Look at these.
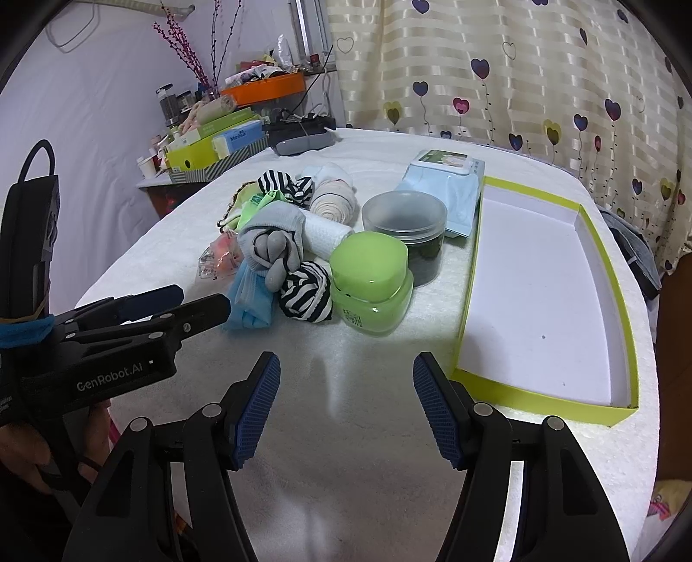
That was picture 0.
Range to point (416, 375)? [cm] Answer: About 11.2 centimeters.
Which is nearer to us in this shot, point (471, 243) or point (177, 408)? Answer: Point (177, 408).
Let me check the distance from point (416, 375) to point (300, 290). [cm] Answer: About 11.1 centimeters.
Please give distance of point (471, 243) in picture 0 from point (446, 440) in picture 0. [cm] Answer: About 22.3 centimeters.
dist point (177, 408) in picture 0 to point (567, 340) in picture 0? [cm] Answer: About 31.6 centimeters.
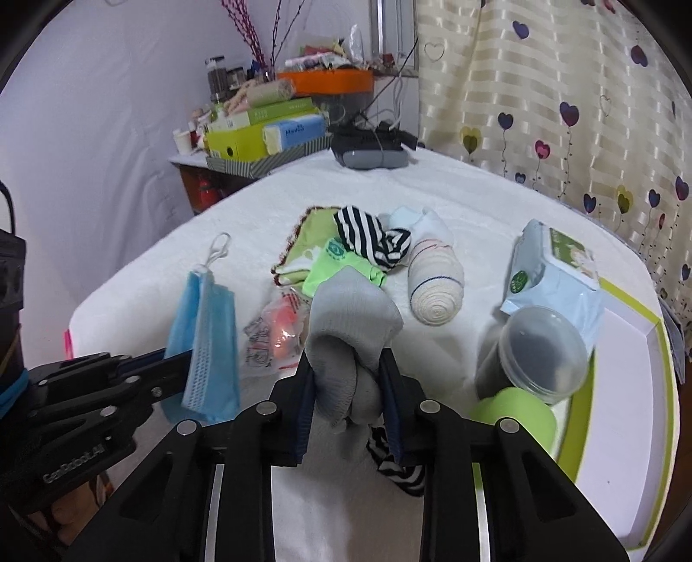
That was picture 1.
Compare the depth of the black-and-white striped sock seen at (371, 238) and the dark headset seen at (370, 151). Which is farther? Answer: The dark headset.
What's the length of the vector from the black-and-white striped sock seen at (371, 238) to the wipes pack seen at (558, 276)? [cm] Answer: About 16.1 centimeters.
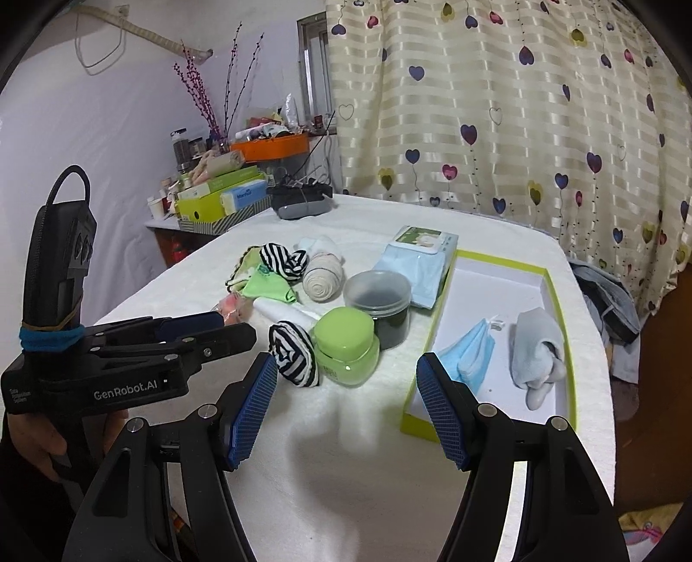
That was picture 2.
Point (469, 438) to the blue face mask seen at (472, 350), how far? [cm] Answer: About 17.6 centimeters.
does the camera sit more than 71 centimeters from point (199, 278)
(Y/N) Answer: N.
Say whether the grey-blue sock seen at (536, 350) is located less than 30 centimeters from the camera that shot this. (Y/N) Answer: Y.
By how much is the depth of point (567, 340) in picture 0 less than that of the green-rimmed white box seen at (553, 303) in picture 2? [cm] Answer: 10.6 centimeters.
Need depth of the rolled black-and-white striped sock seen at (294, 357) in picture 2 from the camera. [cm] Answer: About 24.2 centimeters.
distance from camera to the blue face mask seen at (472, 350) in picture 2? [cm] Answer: About 22.1 centimeters.
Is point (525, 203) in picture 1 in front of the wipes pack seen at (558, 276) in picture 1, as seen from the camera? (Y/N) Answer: N.
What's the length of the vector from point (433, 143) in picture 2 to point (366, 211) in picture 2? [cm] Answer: About 32.5 centimeters.
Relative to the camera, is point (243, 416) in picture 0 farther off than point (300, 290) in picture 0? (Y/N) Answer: N.
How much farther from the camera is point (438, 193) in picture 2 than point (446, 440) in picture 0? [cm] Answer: 68.2 centimeters.
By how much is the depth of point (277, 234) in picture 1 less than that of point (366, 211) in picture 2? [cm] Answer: 31.1 centimeters.
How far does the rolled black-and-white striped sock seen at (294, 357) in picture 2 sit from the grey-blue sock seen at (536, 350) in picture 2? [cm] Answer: About 22.1 centimeters.
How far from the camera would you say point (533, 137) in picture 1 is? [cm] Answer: About 45.5 centimeters.
